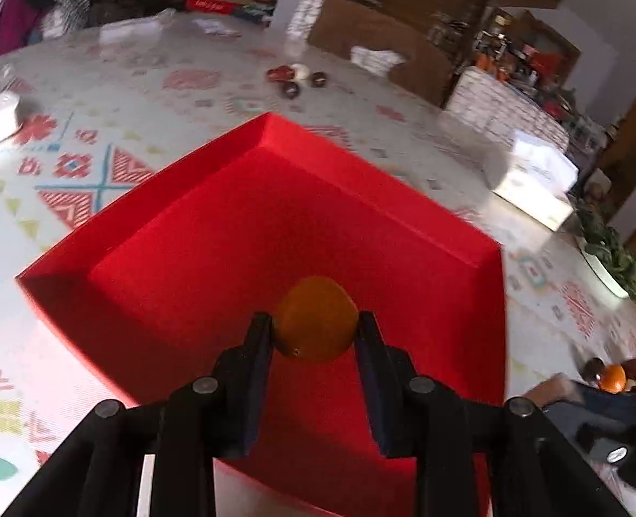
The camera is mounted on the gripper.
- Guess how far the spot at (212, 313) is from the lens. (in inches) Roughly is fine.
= 6
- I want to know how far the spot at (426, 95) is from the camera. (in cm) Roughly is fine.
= 82
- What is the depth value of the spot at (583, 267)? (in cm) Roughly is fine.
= 40
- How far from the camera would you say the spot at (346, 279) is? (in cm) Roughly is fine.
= 21
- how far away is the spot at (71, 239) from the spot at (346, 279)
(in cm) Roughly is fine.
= 16
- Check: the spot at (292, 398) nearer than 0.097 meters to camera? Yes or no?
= No.
